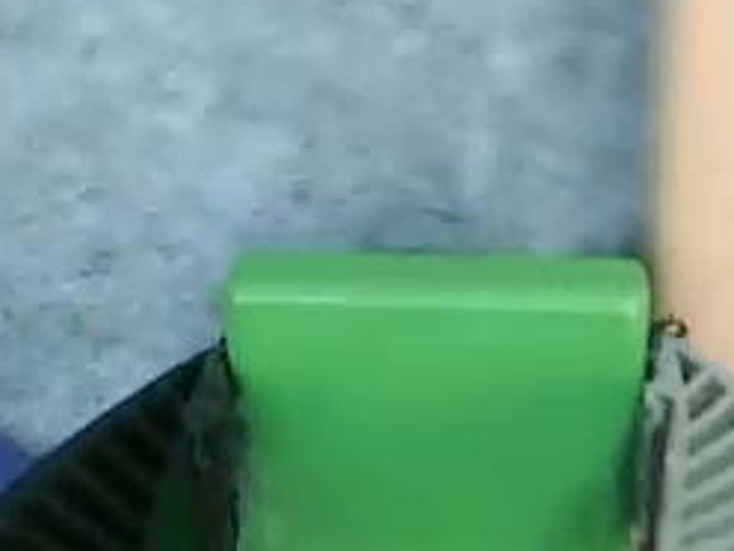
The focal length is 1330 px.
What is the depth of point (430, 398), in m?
0.12
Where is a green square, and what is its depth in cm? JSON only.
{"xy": [436, 401], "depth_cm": 11.9}
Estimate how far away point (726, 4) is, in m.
0.11
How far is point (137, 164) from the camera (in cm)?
12.6
